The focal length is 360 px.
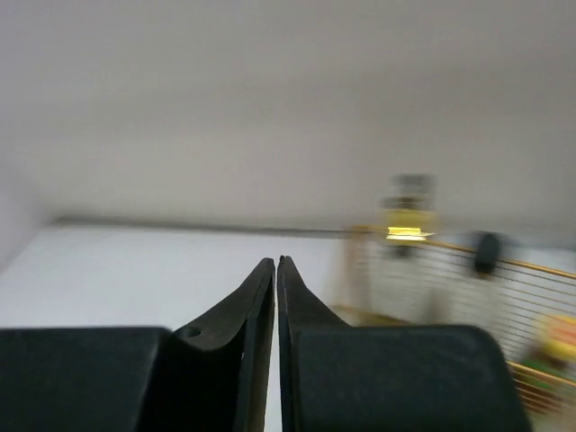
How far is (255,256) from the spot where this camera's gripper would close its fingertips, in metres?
0.505

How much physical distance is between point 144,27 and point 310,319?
0.495 metres

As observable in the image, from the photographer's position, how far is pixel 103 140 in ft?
2.005

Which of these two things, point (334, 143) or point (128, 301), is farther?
point (128, 301)

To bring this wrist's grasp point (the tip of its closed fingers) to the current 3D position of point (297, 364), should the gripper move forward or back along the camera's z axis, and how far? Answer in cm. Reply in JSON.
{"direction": "back", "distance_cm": 11.7}

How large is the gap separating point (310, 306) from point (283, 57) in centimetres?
42.3

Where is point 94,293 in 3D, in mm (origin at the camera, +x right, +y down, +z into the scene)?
(-365, 141, 660)

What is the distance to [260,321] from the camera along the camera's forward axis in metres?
0.086

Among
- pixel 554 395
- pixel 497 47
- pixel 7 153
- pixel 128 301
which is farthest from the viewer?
pixel 7 153

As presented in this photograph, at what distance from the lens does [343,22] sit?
40.6 centimetres

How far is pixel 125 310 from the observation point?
0.621m

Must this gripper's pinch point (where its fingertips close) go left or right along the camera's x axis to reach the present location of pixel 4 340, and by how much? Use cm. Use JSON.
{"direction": "left", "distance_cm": 2.2}

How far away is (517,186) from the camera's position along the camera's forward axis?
1.723ft

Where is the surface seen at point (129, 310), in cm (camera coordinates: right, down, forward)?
(-28.1, 16.0, 62.0)

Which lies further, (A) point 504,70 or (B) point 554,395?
(A) point 504,70

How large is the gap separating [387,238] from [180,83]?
1.288 ft

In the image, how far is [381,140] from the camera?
511mm

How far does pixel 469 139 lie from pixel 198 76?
0.383 m

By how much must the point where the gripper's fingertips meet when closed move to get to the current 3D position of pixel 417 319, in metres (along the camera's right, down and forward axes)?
(0.114, 0.067, 0.154)

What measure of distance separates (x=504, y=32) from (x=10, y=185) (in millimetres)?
927

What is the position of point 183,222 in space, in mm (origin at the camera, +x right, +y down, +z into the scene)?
(-220, 9, 736)

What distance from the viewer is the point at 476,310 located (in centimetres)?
27.9

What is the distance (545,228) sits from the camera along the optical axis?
572mm

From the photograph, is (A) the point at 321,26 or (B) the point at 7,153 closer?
(A) the point at 321,26

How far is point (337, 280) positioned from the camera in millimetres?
583

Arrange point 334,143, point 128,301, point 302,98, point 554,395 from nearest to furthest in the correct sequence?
point 554,395 < point 302,98 < point 334,143 < point 128,301

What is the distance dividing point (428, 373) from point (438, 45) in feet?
1.506
